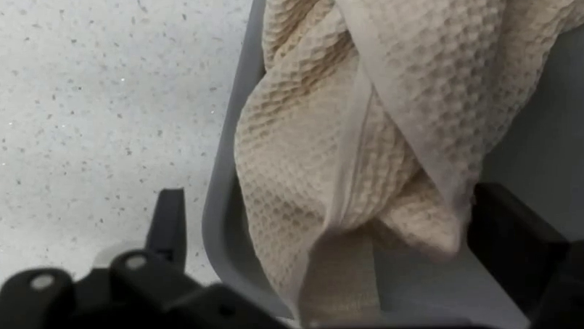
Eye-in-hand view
Query: Find the distance between pixel (101,83) and the beige cloth seen at (427,23).
A. 3 cm
B. 2 cm
C. 16 cm
D. 7 cm
Result: C
Query: Check: the beige cloth seen at (427,23) nearer than 13 cm to camera?
A. No
B. Yes
Result: A
Query: At what distance from the camera does pixel (101,83) appear?
A. 25 cm
B. 17 cm
Result: A
Query: camera to pixel (222,32) distance pls
A. 25 cm
B. 97 cm
C. 49 cm
D. 12 cm
Result: A
Query: Depth reading at pixel (191,110)?
A. 123 cm
B. 57 cm
C. 267 cm
D. 26 cm
Result: D
Query: Depth estimate for pixel (172,197), please.
A. 15 cm
B. 45 cm
C. 26 cm
D. 78 cm
Result: A
